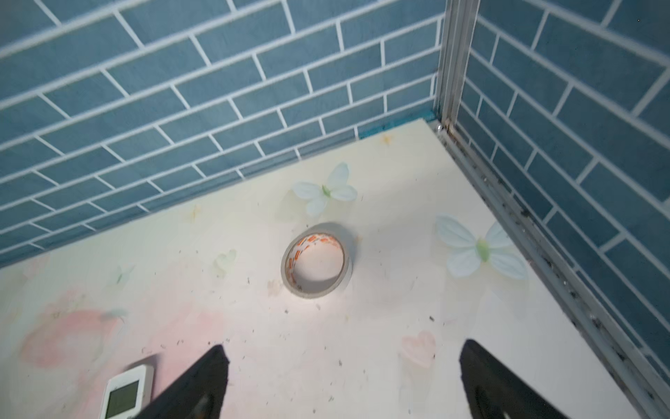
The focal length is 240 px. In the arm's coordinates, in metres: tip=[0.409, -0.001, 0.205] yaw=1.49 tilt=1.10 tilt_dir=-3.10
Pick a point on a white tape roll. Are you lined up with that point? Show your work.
White tape roll: at (317, 264)
Where the gripper would land, going straight down: (381, 382)
Offset right in the picture ≈ -0.074 m
Offset up in the picture ≈ 0.132 m
Picture right, in the arm's axes = (cos(yaw), sin(yaw)) = (cos(1.49), sin(1.49)) = (0.081, 0.997)
Picture up, in the arm's axes = (-sin(yaw), cos(yaw)) = (-0.997, 0.081)
Move = offset right × picture right + offset up × picture up = -0.074 × (0.081, 0.997) + 0.132 × (-0.997, 0.081) = (-0.138, -0.063) m
Target = tip + move = (0.409, -0.001) + (-0.138, -0.063) = (0.271, -0.064) m
Distance to move = √((-0.138)² + (-0.063)²) = 0.152 m
Lined up (within 0.02 m)? 0.152 ≥ 0.02, so no
